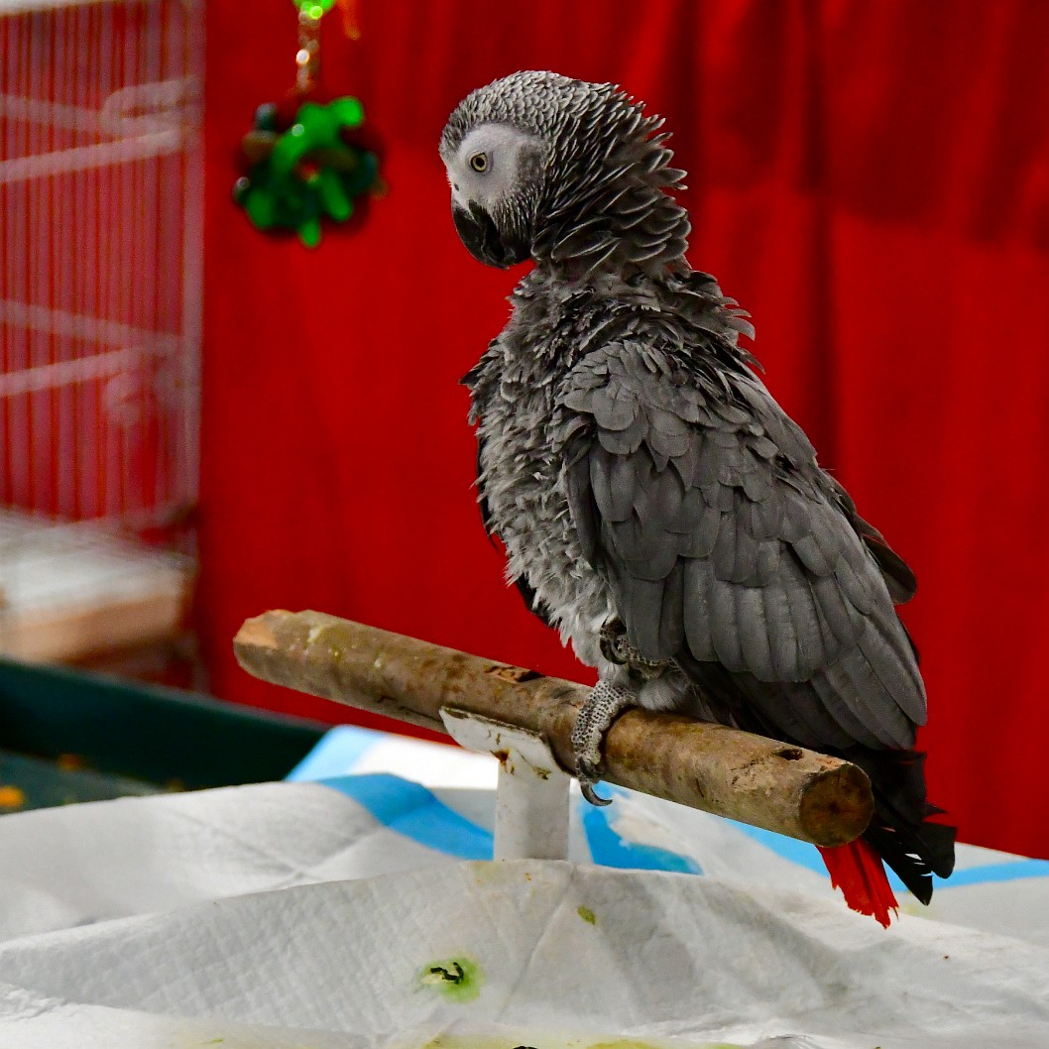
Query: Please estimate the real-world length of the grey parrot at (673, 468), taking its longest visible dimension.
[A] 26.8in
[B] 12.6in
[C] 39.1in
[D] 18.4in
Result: B
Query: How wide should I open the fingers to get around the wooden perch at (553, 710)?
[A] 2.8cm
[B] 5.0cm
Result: A
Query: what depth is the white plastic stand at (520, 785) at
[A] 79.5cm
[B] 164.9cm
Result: A
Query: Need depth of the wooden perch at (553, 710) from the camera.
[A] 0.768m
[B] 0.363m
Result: A
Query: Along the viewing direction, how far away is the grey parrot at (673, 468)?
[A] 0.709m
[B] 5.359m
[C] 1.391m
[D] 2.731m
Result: A
